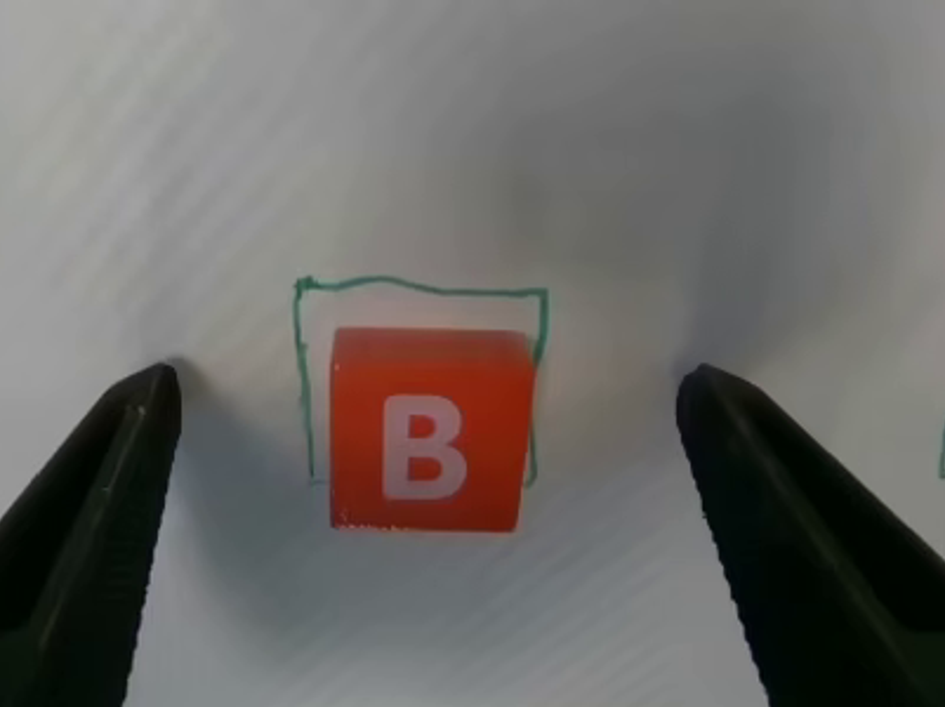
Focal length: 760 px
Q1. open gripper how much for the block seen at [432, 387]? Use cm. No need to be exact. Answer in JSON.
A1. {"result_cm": 3}

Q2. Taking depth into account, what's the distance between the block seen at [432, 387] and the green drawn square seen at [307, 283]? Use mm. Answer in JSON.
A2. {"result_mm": 27}

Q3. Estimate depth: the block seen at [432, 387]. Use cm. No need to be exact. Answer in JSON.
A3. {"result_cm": 11}

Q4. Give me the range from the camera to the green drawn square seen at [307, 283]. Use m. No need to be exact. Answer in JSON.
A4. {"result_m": 0.12}

